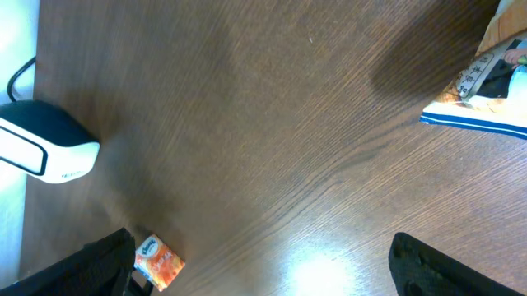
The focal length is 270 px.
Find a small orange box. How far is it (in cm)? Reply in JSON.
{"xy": [160, 264], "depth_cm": 43.1}
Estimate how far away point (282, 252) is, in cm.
35.4
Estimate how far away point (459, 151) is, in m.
0.224
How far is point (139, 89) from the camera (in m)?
0.333
